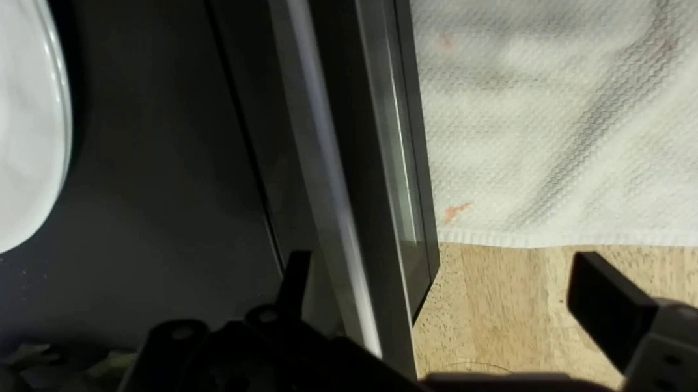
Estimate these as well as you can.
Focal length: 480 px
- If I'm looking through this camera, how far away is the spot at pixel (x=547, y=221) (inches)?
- Approximately 13.5 in.
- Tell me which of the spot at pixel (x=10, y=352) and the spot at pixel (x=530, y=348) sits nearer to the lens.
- The spot at pixel (x=10, y=352).
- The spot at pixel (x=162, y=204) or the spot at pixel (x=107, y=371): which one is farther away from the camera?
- The spot at pixel (x=107, y=371).
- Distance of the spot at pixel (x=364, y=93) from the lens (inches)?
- Approximately 5.8 in.
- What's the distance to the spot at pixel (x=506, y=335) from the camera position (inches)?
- Approximately 15.9 in.
